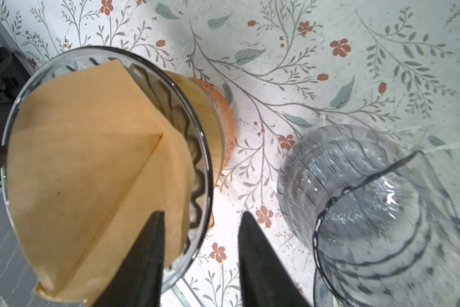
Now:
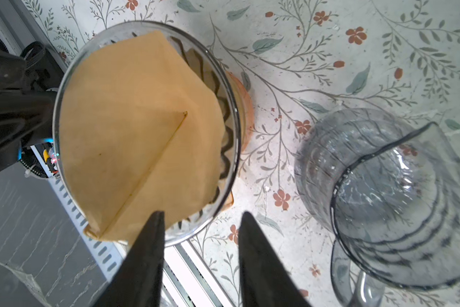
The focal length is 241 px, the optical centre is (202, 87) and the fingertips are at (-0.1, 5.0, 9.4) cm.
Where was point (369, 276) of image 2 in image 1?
out of view
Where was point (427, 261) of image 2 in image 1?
[409, 289]
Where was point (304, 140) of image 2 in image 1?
[288, 157]
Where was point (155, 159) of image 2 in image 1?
[123, 193]
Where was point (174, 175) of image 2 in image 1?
[143, 214]
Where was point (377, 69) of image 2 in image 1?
[361, 83]
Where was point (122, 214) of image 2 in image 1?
[82, 265]
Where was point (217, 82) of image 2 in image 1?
[186, 118]
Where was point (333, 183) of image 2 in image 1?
[317, 212]
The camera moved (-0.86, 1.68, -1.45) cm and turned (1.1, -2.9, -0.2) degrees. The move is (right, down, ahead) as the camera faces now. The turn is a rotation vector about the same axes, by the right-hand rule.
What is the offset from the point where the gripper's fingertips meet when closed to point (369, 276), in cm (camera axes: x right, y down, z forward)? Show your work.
Same point in image 1: out of view, so can't triangulate
Depth by eye ≈ 15.4 cm
Right of the camera ≈ 10.8 cm
Down from the camera ≈ 11.4 cm
Offset = (right, down, depth) − fingertips = (10.8, 11.4, 15.4) − (-0.1, 5.0, 9.4) = (10.9, 6.4, 6.0) cm
Between the fingers? no
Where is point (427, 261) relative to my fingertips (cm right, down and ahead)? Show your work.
Same point in image 1: (409, 289)
Lens distortion: small
With the camera's turn undone = (409, 289) rotated by (-1.1, 2.9, 0.2) degrees = (434, 308)
Disparity in y = 308 − 261 = 47 px
Pixels from centre = 308 − 87 = 221 px
Depth = (focal length × move down − pixels from centre × move ahead) / disparity = (241 × 1.68 − 221 × (-1.45)) / 47 = (404.88 − (-320.45)) / 47 = 725.33 / 47 = 15.4 cm
Right of the camera ≈ 14.5 cm
Down from the camera ≈ 10.4 cm
Offset = (right, down, depth) − fingertips = (14.5, 10.4, 15.4) − (-0.1, 5.0, 9.4) = (14.6, 5.4, 6.0) cm
Between the fingers? no
